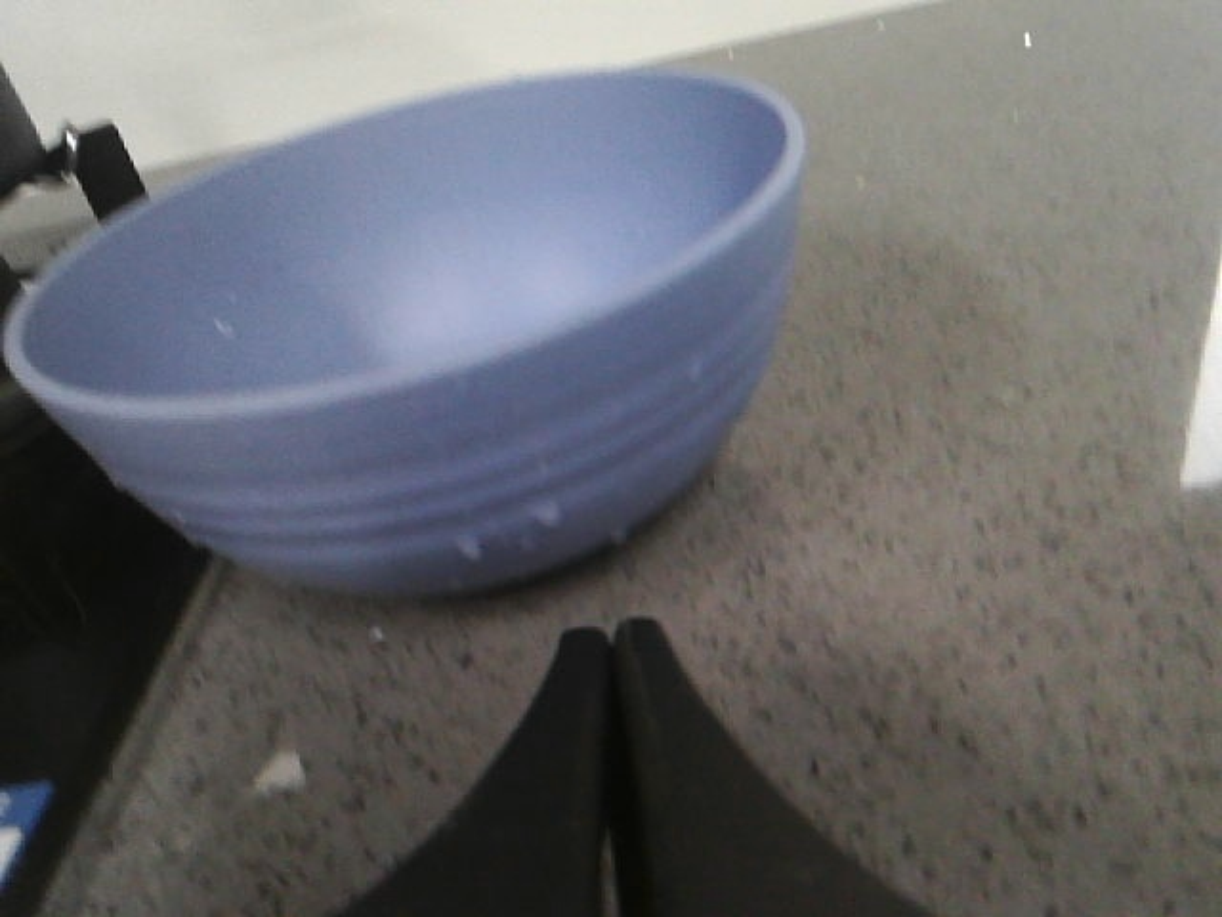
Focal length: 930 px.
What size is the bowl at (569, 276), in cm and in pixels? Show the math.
True size ~ 11.5 cm
Opposite edges: (87, 448), (792, 247)
Size in the image = sqrt((792 - 87)**2 + (448 - 247)**2) = 733 px
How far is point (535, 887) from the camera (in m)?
0.06
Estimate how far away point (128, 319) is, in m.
0.20
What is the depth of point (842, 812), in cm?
13.9
